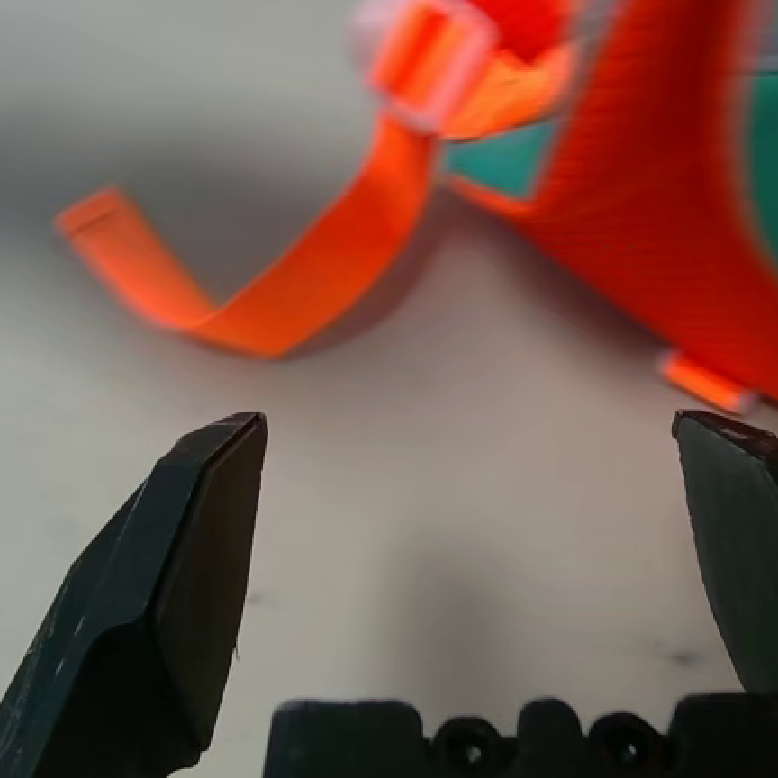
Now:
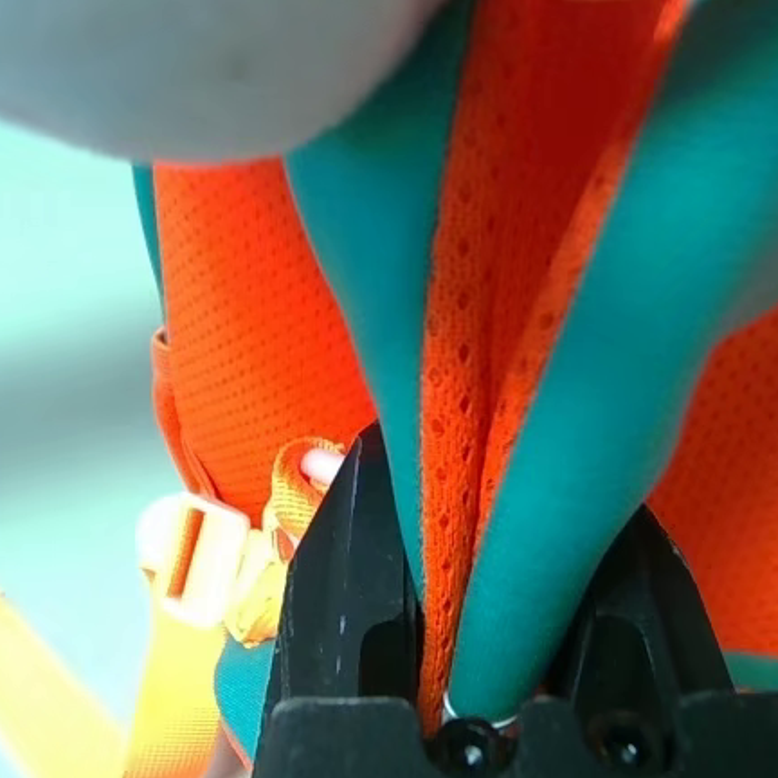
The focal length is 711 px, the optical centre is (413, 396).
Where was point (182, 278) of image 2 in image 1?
out of view
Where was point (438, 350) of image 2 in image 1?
out of view
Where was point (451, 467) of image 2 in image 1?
out of view
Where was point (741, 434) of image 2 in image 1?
out of view
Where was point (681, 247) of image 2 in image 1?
out of view
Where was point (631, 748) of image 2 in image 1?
on the gripper
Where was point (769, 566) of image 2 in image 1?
out of view
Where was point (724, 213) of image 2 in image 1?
out of view
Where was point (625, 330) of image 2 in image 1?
out of view
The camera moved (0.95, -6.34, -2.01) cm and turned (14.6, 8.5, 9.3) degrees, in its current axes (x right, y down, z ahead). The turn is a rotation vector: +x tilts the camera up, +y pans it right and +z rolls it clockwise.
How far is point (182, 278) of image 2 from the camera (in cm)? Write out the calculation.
Same point in image 1: out of view, so can't triangulate
Depth by eye: about 12.4 cm
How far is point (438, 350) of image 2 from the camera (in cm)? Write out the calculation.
Same point in image 1: out of view, so can't triangulate
Depth by eye: about 7.4 cm
